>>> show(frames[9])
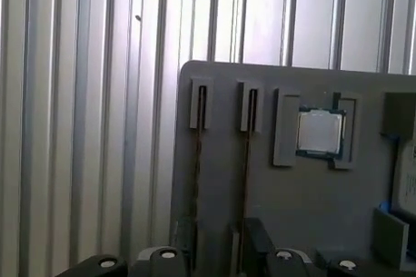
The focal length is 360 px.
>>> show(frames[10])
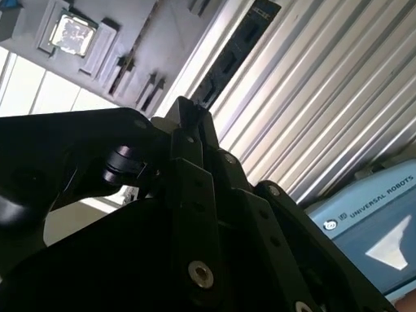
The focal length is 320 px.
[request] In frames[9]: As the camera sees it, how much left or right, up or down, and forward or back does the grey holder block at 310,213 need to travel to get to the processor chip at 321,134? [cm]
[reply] 0.4 cm right, 6.2 cm up and 1.2 cm back.
